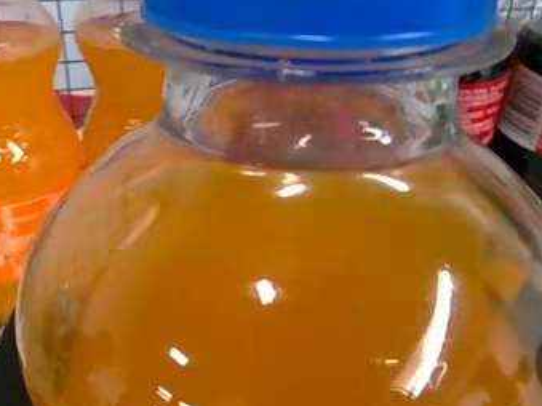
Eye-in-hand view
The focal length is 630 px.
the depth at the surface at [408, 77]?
around 6.1 cm

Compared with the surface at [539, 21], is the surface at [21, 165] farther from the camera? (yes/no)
no

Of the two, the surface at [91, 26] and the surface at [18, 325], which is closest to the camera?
the surface at [18, 325]

